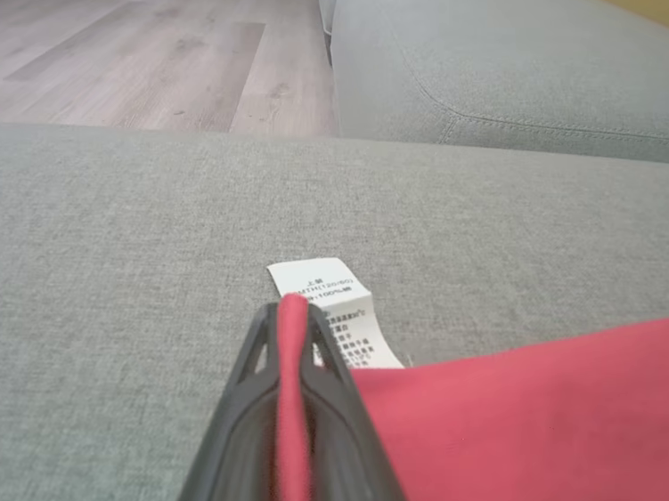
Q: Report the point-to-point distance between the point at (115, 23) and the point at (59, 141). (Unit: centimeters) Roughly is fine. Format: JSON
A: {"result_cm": 196}
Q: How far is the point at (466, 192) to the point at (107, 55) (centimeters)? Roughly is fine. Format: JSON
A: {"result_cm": 164}
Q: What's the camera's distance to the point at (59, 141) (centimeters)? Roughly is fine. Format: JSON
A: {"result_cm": 23}
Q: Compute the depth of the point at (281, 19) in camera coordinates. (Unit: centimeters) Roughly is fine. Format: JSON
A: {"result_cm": 207}
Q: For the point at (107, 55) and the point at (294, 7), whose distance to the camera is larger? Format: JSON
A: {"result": "point at (294, 7)"}
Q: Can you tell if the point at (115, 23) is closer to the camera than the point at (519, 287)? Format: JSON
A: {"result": false}
